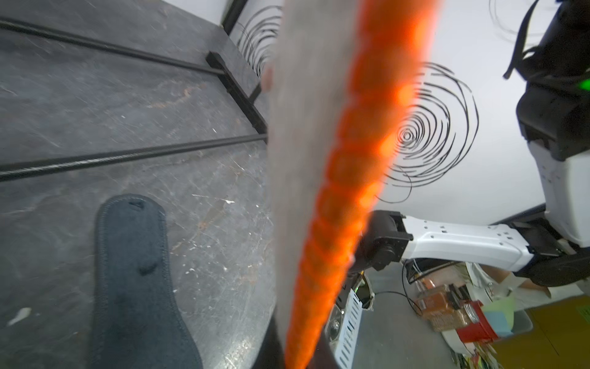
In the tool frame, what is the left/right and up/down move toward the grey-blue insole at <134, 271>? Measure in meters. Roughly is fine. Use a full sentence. The alignment correction needed for the grey-blue insole at <134, 271> in gripper coordinates is 0.16 meters left and 0.08 meters down.
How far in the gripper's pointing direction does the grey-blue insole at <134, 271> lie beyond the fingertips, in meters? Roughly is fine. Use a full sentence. Projected onto the approach axis, the distance from the fingertips to the grey-blue insole at <134, 271> comes to 0.09 meters.
